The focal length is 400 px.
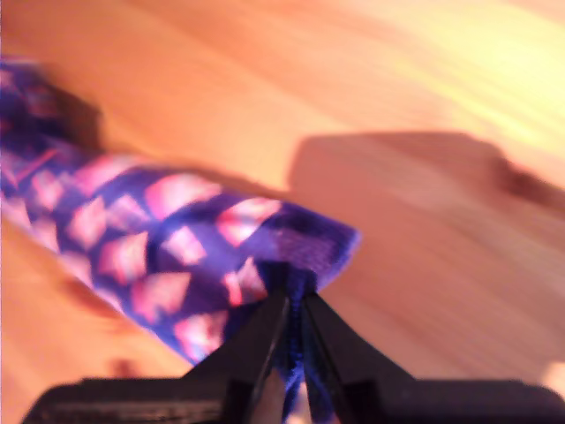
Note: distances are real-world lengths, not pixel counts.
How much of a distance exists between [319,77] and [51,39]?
0.563 feet

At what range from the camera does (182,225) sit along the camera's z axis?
16.7cm

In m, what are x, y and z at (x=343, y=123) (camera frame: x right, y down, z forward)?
(0.026, -0.041, 0.186)

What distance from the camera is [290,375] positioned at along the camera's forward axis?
0.378 ft

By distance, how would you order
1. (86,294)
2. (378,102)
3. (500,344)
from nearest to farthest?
(500,344) → (378,102) → (86,294)

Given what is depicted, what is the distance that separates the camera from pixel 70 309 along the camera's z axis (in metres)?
0.22

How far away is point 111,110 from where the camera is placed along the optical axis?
0.23 m

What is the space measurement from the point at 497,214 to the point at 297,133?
0.305ft

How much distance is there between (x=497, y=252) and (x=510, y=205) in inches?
0.77

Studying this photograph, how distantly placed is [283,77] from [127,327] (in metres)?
0.15

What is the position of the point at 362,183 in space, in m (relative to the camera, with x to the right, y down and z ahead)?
(0.033, -0.013, 0.180)

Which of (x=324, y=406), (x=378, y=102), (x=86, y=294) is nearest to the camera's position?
(x=324, y=406)

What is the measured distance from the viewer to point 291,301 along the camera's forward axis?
11.8 centimetres

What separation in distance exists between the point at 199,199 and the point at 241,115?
0.176 ft

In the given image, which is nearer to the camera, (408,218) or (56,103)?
(408,218)

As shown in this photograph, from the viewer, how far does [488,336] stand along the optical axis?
0.520 ft

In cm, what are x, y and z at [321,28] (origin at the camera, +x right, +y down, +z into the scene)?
(1.6, -8.8, 19.4)

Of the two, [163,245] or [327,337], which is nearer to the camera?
[327,337]

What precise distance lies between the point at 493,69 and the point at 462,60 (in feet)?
0.04

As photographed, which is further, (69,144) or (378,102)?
(69,144)

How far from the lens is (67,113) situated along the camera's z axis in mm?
235

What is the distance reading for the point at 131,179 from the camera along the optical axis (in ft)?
0.64

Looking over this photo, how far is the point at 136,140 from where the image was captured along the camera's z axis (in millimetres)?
219
